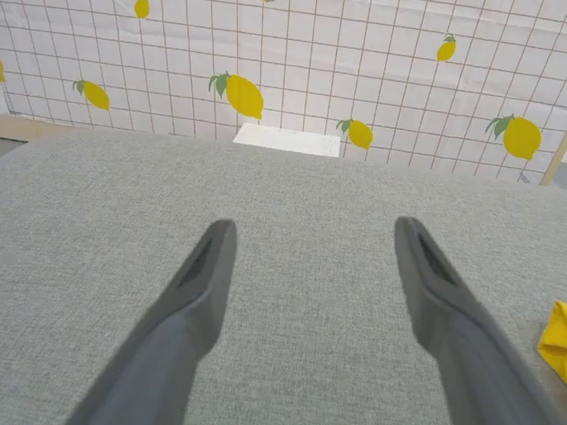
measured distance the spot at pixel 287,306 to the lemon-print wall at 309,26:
669 millimeters
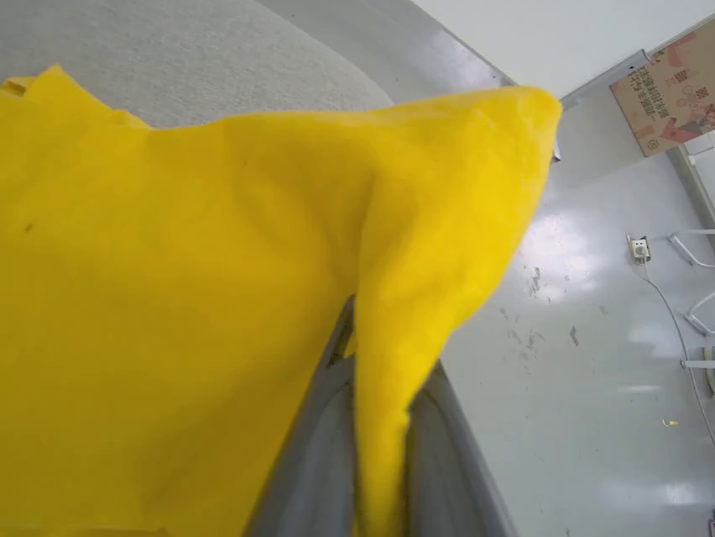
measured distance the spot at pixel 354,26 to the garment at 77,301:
1030 millimeters
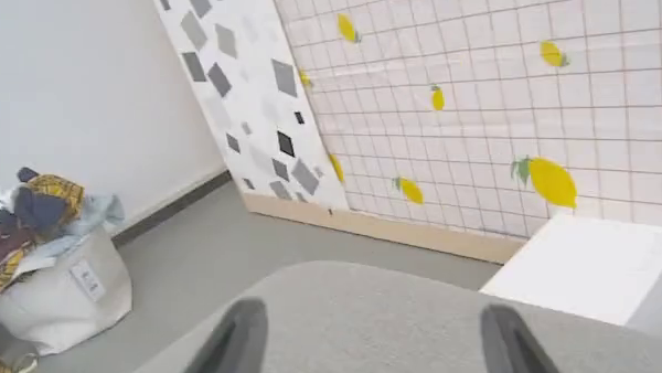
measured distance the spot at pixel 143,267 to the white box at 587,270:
1430 millimeters
